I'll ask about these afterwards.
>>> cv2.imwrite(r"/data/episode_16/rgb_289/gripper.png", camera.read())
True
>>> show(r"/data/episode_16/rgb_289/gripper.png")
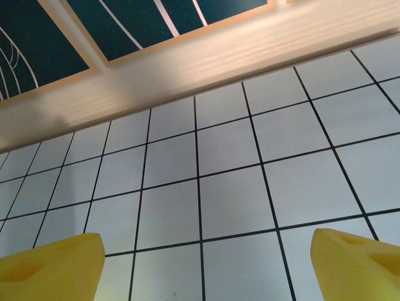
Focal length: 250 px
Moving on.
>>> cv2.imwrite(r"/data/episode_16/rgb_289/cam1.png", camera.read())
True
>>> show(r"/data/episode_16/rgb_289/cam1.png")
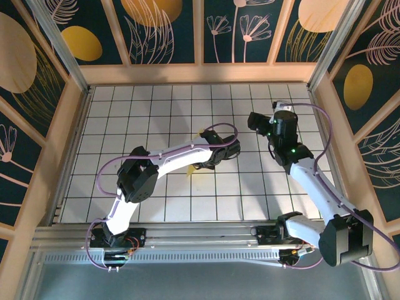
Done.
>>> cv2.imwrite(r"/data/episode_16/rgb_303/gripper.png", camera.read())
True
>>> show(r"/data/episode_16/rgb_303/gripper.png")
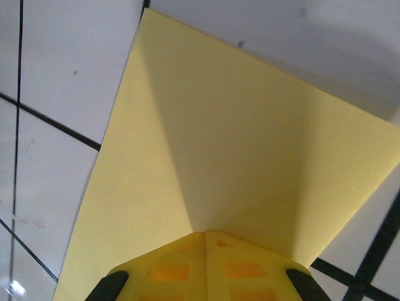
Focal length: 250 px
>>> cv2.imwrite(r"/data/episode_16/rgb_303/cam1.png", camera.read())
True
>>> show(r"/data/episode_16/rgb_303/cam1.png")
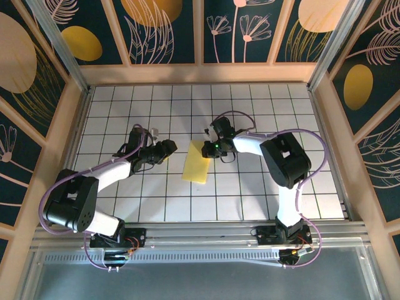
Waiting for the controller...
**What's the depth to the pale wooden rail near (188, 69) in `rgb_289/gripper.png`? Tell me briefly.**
About 49.5 centimeters from the camera.

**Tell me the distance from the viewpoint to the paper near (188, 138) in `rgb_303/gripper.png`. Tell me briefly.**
Somewhere near 9.4 centimeters.

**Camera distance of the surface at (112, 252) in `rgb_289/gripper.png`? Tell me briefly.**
About 36.2 centimeters.

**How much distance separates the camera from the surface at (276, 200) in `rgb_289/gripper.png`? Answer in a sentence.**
It's roughly 32.8 centimeters from the lens.

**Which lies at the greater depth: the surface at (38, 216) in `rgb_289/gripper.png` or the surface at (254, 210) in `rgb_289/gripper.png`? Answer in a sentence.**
The surface at (38, 216) in `rgb_289/gripper.png` is farther.

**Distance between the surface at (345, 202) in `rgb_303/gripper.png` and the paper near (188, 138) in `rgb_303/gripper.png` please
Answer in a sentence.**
The distance is about 5.5 centimeters.

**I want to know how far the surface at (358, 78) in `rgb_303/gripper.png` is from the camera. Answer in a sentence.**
It's 6.4 centimeters away.

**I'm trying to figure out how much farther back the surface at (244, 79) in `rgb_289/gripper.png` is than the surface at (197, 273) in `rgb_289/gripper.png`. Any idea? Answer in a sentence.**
It's 18.8 centimeters farther away.

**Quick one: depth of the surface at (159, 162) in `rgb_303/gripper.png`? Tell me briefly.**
Estimated at 10.2 centimeters.

